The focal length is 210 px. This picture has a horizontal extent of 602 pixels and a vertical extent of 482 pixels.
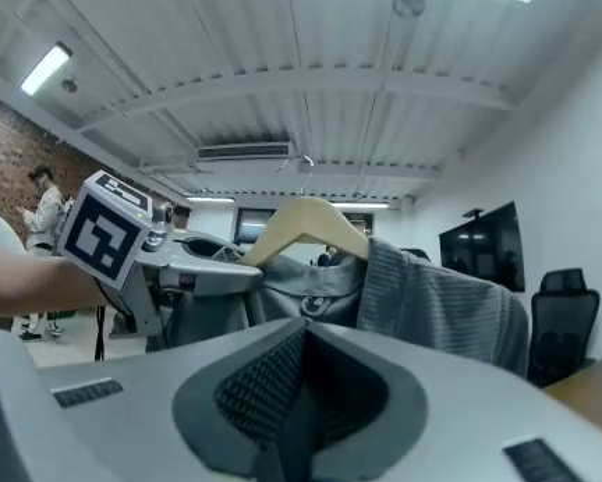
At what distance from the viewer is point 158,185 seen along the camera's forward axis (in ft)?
12.40

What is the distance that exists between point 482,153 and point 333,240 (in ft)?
8.93

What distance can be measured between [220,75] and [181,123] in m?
1.08

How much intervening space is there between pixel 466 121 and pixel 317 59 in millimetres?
1765

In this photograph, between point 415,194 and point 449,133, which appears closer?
point 449,133

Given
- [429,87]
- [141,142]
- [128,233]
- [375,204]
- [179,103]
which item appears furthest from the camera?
[375,204]

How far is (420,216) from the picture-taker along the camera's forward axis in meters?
3.56

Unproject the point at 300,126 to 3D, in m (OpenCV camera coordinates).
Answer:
(-0.013, -1.366, 2.285)

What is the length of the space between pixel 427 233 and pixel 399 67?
2698mm

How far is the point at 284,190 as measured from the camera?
4.21 m

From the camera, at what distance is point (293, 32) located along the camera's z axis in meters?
1.13

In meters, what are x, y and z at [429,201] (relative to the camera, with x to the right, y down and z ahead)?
(2.185, -0.645, 3.182)

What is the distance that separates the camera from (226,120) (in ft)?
7.38

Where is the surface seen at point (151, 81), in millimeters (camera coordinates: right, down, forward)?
(-1567, -1606, 1551)

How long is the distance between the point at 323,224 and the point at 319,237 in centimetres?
1.4

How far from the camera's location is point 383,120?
2022 mm

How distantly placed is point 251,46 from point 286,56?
29.7cm

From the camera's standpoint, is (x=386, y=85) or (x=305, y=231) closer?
(x=305, y=231)

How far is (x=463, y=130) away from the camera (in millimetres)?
1886

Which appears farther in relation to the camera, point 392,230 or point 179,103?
point 392,230

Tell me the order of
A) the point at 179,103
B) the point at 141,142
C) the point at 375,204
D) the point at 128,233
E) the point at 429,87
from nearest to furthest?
the point at 128,233, the point at 429,87, the point at 179,103, the point at 141,142, the point at 375,204

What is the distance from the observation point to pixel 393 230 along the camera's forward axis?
4259mm

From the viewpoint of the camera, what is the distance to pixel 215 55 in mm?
1329
